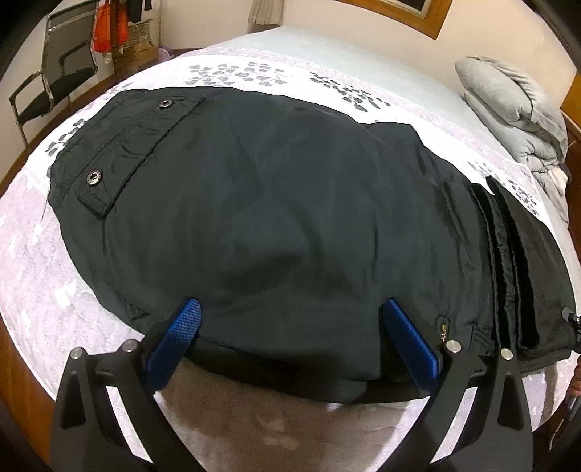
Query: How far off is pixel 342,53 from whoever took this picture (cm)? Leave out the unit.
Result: 67.7
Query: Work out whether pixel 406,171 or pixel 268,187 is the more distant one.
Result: pixel 406,171
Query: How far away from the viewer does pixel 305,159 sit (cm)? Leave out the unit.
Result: 17.3
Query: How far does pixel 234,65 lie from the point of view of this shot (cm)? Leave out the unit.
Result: 35.0
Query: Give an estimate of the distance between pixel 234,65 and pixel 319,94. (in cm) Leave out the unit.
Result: 21.1
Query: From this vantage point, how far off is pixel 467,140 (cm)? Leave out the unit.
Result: 44.5
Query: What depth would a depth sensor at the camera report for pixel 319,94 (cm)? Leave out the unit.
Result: 31.8
